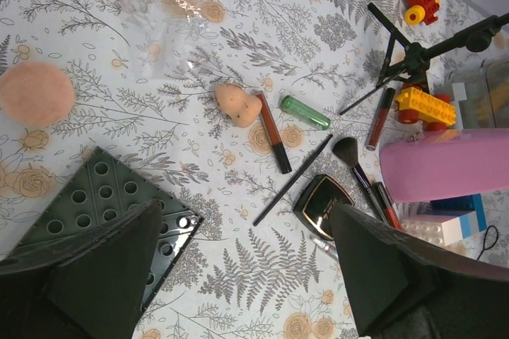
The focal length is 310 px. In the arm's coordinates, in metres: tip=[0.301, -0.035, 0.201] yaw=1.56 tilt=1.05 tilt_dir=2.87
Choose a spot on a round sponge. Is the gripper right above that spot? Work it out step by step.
Round sponge: pixel (35, 88)
Spot straight below the gripper: (175, 209)
Error right in the image ≈ -0.130 m
Error up in the image ≈ 0.109 m
Image right, in the arm's axes = (cos(yaw), sin(yaw)) = (cos(1.56), sin(1.56)) = (0.011, 1.000)
Image up, in the arm's axes = (-sin(yaw), cos(yaw)) = (-1.000, 0.011)
Move = error right * image right + error up * image up = -0.130 * (0.011, 1.000) + 0.109 * (-1.000, 0.011) = (-0.110, -0.129) m
Target = tip + move = (0.301, -0.035) + (-0.110, -0.129) = (0.191, -0.164) m
Distance to move = sqrt((-0.110)^2 + (-0.129)^2) = 0.170 m
Lined up (within 0.02 m)? 0.170 >= 0.02, so no
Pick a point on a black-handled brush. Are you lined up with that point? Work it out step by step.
Black-handled brush: pixel (345, 151)
Spot straight below the gripper: (175, 209)
Error right in the image ≈ 0.218 m
Error up in the image ≈ 0.076 m
Image right, in the arm's axes = (cos(yaw), sin(yaw)) = (cos(1.56), sin(1.56)) = (0.011, 1.000)
Image up, in the arm's axes = (-sin(yaw), cos(yaw)) = (-1.000, 0.011)
Move = error right * image right + error up * image up = 0.218 * (0.011, 1.000) + 0.076 * (-1.000, 0.011) = (-0.074, 0.219) m
Target = tip + move = (0.301, -0.035) + (-0.074, 0.219) = (0.227, 0.184) m
Distance to move = sqrt((-0.074)^2 + 0.219^2) = 0.231 m
Lined up (within 0.02 m)? 0.231 >= 0.02, so no
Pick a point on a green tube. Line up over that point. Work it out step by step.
Green tube: pixel (291, 105)
Spot straight below the gripper: (175, 209)
Error right in the image ≈ 0.133 m
Error up in the image ≈ 0.125 m
Image right, in the arm's axes = (cos(yaw), sin(yaw)) = (cos(1.56), sin(1.56)) = (0.011, 1.000)
Image up, in the arm's axes = (-sin(yaw), cos(yaw)) = (-1.000, 0.011)
Move = error right * image right + error up * image up = 0.133 * (0.011, 1.000) + 0.125 * (-1.000, 0.011) = (-0.124, 0.134) m
Target = tip + move = (0.301, -0.035) + (-0.124, 0.134) = (0.177, 0.099) m
Distance to move = sqrt((-0.124)^2 + 0.134^2) = 0.183 m
Lined up before the move (within 0.02 m)? 0.183 >= 0.02, so no
